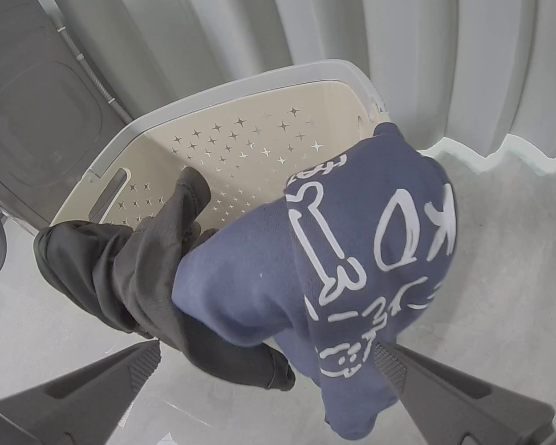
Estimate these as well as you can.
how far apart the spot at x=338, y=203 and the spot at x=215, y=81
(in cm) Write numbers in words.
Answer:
sixty-seven centimetres
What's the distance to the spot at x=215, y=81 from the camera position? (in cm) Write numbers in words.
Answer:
fifty-nine centimetres
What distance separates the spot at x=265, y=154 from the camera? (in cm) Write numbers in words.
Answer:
thirty-five centimetres
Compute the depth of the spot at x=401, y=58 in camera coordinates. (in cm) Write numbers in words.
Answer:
forty-one centimetres
